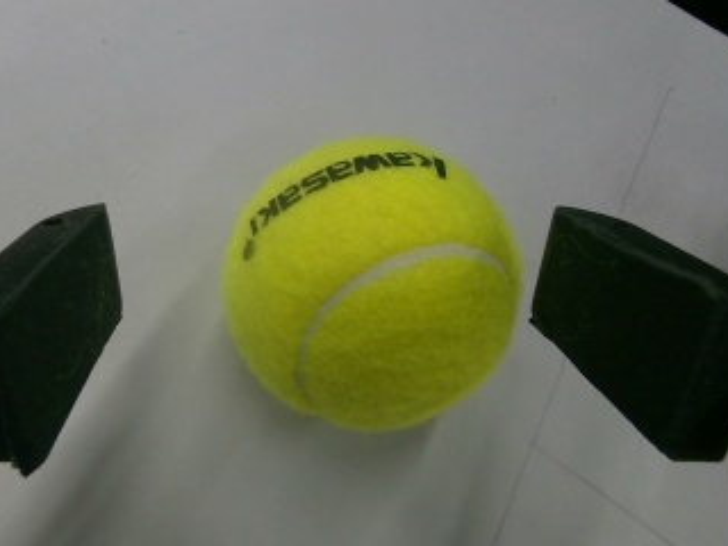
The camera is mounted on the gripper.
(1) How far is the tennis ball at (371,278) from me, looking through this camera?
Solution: It's roughly 9 centimetres from the lens.
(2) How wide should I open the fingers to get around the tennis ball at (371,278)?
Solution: It's about 6 centimetres across.
